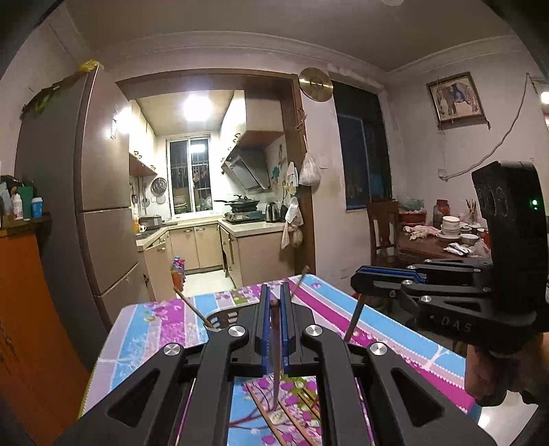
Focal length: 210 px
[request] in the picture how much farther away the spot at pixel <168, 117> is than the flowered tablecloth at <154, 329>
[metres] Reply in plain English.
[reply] Looks like 1.84 meters.
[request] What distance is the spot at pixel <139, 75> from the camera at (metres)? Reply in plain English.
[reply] It's roughly 1.02 meters from the lens.
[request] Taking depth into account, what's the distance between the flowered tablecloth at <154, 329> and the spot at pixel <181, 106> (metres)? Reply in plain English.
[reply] Estimated: 2.62 meters.
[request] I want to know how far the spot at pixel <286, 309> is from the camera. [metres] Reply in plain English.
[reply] Looks like 0.10 meters.
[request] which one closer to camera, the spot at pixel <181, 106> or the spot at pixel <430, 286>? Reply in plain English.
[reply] The spot at pixel <430, 286>, I think.
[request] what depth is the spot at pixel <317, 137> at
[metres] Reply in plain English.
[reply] It's roughly 1.60 meters from the lens.
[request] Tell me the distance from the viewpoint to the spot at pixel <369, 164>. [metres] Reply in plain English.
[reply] Around 1.96 meters.
